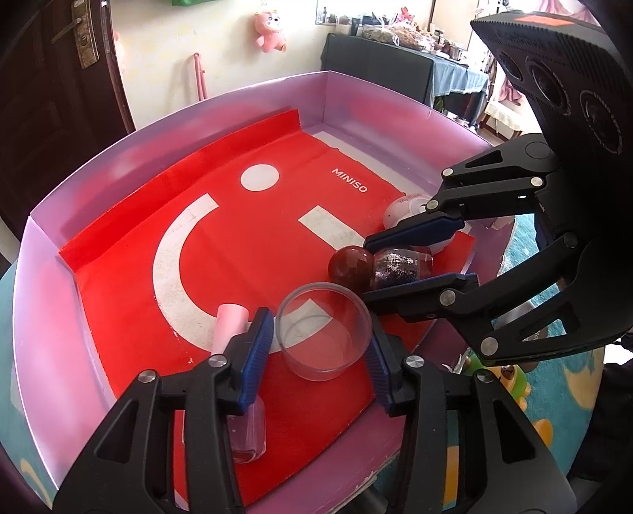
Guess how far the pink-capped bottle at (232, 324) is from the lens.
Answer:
roughly 4.3 inches
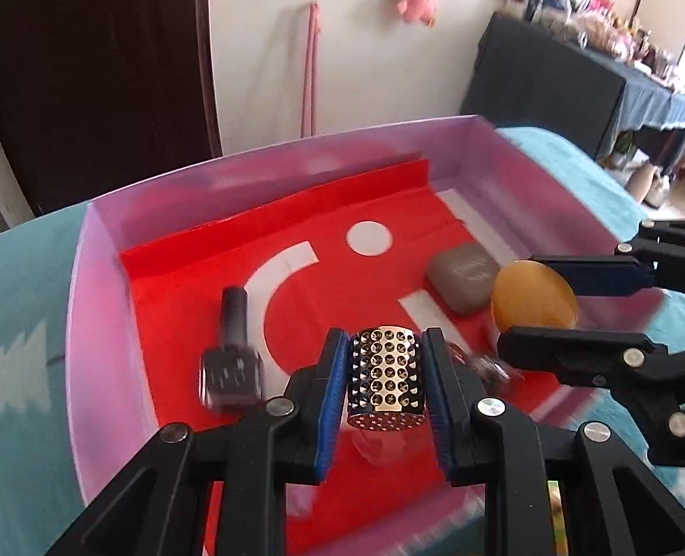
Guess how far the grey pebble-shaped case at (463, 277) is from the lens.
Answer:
roughly 8.6 inches
